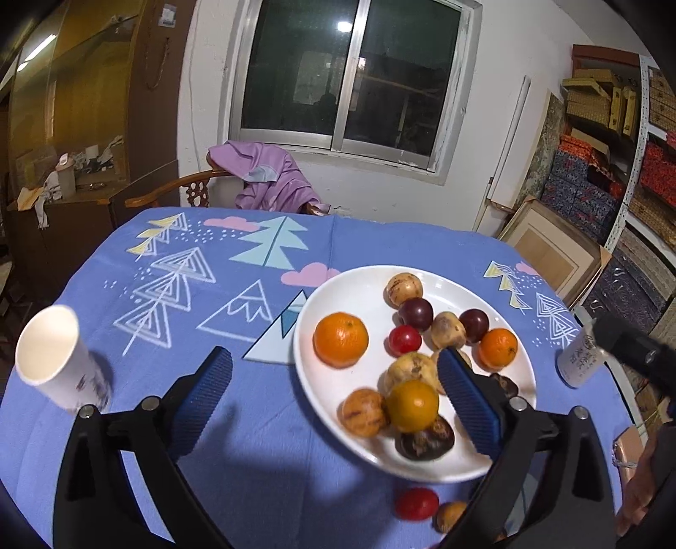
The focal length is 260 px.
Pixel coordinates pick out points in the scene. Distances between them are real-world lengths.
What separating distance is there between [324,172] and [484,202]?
92.4 cm

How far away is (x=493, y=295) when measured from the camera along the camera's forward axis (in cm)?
37.1

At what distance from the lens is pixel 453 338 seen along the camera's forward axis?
9.27 inches

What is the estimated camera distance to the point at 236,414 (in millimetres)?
177

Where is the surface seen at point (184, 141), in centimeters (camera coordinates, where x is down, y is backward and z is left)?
(-67.3, -99.6, 73.5)

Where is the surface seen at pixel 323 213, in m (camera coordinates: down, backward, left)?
(-0.192, -0.747, 0.031)

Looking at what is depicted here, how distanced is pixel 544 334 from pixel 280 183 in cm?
88.4

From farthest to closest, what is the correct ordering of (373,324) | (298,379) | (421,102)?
(421,102) → (373,324) → (298,379)

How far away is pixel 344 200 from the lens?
50.37 inches

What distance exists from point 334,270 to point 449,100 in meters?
1.308

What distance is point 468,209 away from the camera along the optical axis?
1314 millimetres

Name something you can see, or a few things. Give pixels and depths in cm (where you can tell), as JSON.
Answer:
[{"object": "purple garment", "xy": [271, 180], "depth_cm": 85.6}, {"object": "white paper cup", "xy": [57, 359]}, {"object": "white plate", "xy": [351, 296], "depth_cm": 28.7}, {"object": "drink can", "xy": [581, 359]}]

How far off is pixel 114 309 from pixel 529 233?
5.269ft

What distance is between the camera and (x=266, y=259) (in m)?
0.341

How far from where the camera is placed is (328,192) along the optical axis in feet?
4.109

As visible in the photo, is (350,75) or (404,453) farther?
(350,75)

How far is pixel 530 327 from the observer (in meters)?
0.324

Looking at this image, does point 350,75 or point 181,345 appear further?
point 350,75
